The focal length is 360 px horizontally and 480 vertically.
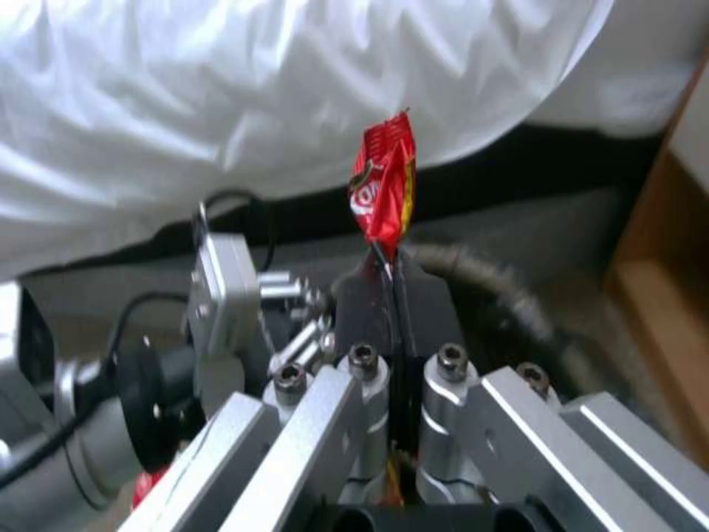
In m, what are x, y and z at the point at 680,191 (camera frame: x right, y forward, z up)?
(0.516, 0.562, 0.088)

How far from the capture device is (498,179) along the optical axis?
572 millimetres

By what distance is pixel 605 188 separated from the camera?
0.601 meters

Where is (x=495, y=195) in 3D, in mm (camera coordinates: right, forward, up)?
(234, 595, 88)

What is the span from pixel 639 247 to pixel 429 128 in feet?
1.530

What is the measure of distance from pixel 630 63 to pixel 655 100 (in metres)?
0.066

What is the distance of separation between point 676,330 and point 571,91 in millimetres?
379

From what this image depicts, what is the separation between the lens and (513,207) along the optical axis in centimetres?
61.8

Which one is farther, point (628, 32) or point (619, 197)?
point (619, 197)

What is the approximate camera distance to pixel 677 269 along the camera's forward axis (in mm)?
645

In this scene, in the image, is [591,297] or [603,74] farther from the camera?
[591,297]

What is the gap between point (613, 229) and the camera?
0.667m

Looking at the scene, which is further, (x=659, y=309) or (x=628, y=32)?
(x=659, y=309)

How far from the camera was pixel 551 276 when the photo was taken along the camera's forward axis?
722 millimetres

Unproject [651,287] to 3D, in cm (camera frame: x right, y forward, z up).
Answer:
(53.2, 63.5, -3.0)

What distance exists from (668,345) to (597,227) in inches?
7.15

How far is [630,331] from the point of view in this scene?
664 mm

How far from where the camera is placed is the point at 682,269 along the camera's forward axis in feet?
2.112

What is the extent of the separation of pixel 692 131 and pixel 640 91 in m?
0.083

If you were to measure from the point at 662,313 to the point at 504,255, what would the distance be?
0.889ft

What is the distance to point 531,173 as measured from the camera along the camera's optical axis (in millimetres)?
569
